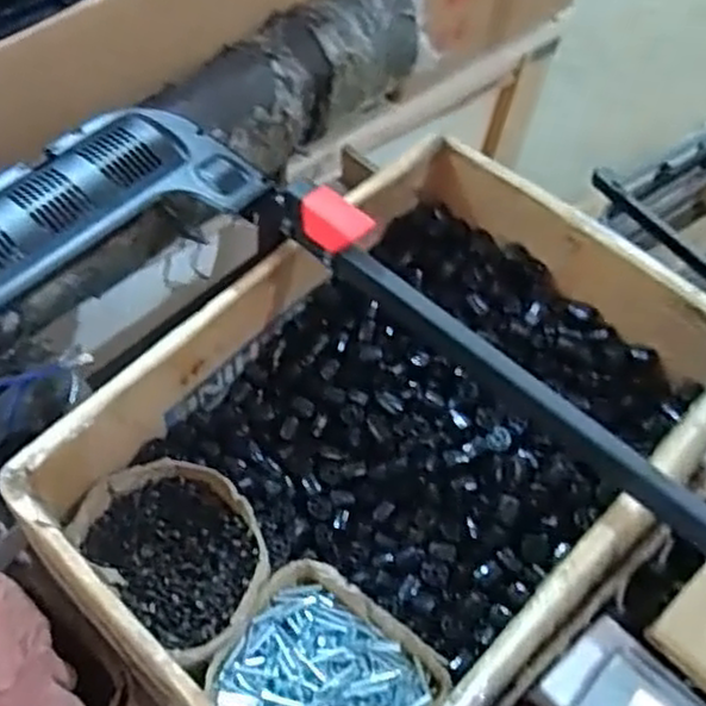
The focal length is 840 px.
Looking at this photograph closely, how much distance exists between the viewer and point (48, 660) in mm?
592

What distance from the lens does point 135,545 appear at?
26.98 inches

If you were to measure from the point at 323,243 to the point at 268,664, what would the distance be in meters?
0.34

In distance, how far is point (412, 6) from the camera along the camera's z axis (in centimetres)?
95.3

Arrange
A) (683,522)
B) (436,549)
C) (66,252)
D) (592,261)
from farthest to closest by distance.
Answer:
1. (592,261)
2. (436,549)
3. (66,252)
4. (683,522)

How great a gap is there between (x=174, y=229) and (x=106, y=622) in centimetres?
38.6

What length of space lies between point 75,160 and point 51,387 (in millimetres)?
229

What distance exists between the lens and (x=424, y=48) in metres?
1.01

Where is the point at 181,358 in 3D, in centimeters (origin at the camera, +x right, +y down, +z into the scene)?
(-14.8, 0.6, 70.2)

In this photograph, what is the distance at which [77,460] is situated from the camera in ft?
2.23

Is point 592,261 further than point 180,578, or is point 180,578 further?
point 592,261

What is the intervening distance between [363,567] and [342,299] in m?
0.25

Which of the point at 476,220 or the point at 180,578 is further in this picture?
the point at 476,220

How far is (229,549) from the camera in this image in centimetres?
69.2

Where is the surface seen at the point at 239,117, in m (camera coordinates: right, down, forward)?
(-0.113, -0.227, 0.816)

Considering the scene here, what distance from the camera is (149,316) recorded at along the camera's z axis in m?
1.10

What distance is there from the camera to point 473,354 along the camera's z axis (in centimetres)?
63.9

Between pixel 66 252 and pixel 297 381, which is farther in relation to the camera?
pixel 297 381

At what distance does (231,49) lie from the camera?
870mm

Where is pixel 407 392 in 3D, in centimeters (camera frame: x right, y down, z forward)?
(4.7, 3.8, 78.7)

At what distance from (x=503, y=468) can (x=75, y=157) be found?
456 mm

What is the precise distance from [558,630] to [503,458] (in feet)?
0.60

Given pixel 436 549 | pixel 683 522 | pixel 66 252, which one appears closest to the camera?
pixel 683 522
